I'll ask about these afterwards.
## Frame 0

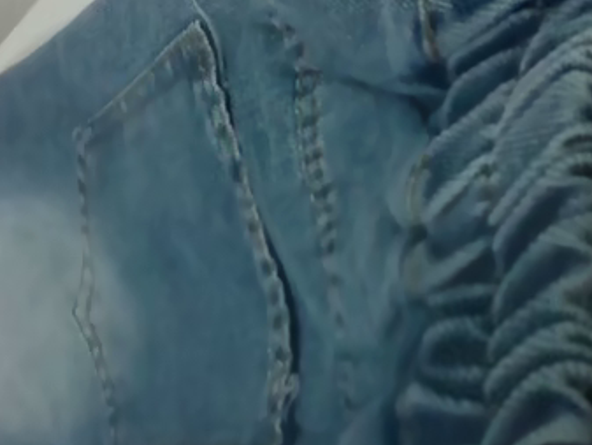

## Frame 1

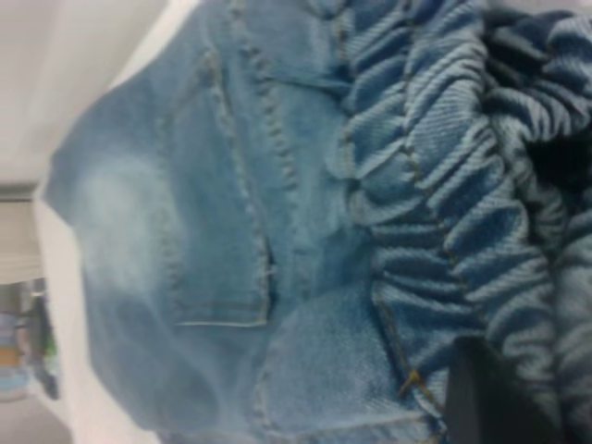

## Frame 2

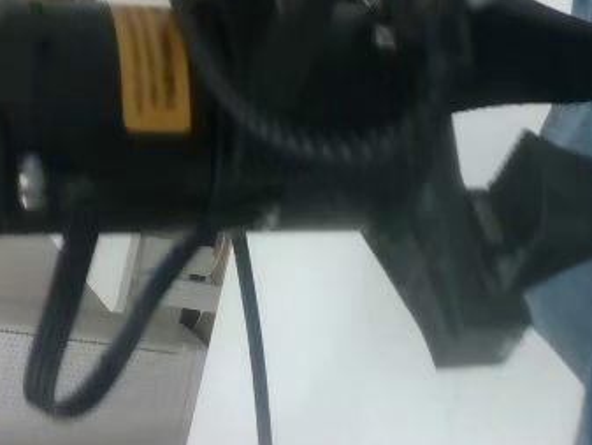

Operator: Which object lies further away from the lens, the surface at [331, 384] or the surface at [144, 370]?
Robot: The surface at [144, 370].
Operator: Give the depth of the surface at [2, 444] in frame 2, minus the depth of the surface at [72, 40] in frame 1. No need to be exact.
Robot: 87 inches.
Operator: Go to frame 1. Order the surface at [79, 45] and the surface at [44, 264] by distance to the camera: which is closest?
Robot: The surface at [79, 45].
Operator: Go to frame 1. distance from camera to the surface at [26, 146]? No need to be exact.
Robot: About 30 inches.
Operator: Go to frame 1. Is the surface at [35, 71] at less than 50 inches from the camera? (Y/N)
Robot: Y.
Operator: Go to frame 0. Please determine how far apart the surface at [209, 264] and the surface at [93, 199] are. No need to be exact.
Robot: About 3 inches.
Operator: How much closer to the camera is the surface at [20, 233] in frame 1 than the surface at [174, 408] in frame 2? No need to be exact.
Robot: 76 inches.
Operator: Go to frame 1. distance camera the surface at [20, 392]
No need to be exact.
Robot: About 90 inches.
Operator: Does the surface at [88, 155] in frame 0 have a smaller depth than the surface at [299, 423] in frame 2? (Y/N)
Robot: Y.
